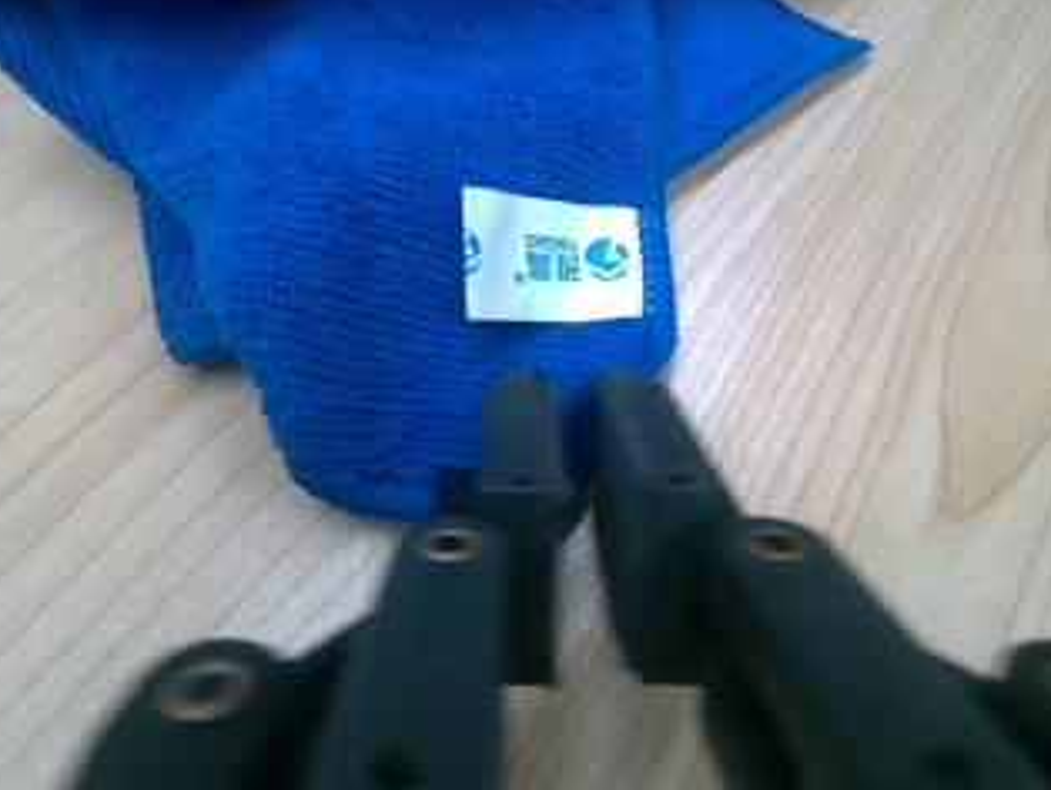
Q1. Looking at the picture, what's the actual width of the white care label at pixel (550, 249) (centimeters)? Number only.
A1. 1.8

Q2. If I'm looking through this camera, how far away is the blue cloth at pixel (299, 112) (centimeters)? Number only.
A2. 10.6

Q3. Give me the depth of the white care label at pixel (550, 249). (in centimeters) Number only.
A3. 10.4

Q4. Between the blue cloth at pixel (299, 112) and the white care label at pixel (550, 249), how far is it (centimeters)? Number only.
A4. 4.2

